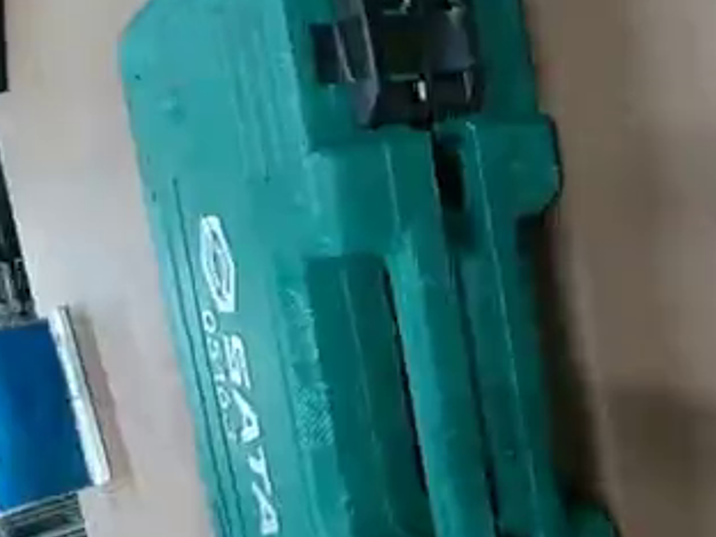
Could you estimate how far pixel 696,503 is from the camera, in mm? Return JSON.
Answer: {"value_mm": 279}
distance camera pixel 159,81
(Unit: mm) Return JSON.
Answer: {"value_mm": 402}
Could you estimate how far pixel 63,228 is from the camera, in mm? Return JSON.
Answer: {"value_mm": 1100}
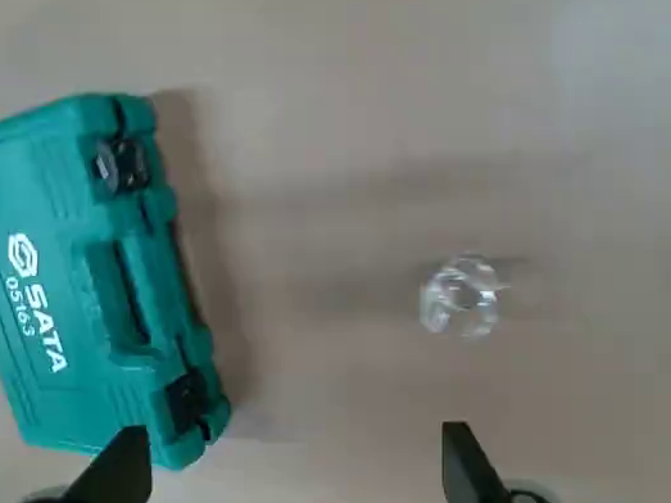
Could you estimate how far pixel 117,44 is from the camera, in mm? Return JSON.
Answer: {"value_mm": 458}
distance camera pixel 373,321
(Unit: mm) Return JSON.
Answer: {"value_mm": 437}
Could you estimate how far pixel 14,77 is from the camera, in mm? Return JSON.
Answer: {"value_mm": 516}
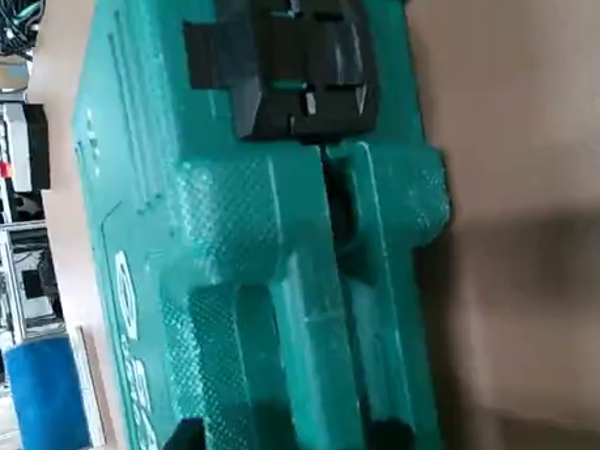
Could you estimate how far pixel 336,448 is from the camera, in mm? Return JSON.
Answer: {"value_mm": 133}
distance camera pixel 266,178
(Unit: mm) Return JSON.
Answer: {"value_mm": 135}
Could you estimate how far pixel 475,187 is from the camera, in mm? Return JSON.
Answer: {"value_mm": 163}
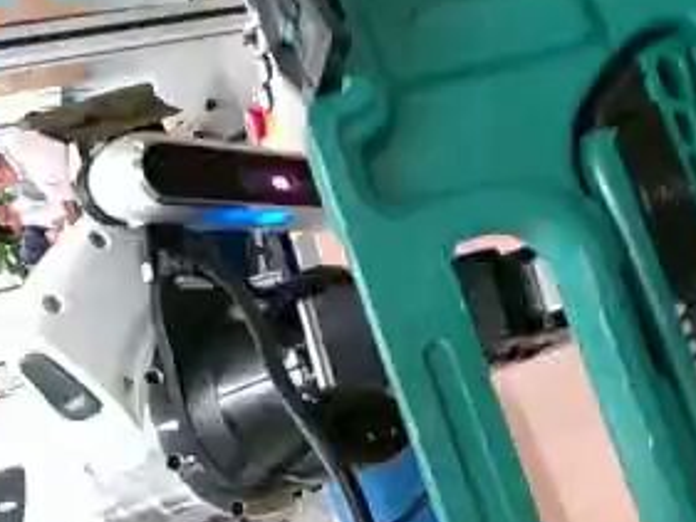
Could you estimate how far pixel 226,453 is from the camera, in mm? Return JSON.
Answer: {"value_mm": 333}
distance camera pixel 630,411
(Unit: mm) Return JSON.
Answer: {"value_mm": 181}
Could you estimate how far pixel 575,409 is from the camera, in mm? Return JSON.
Answer: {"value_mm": 733}
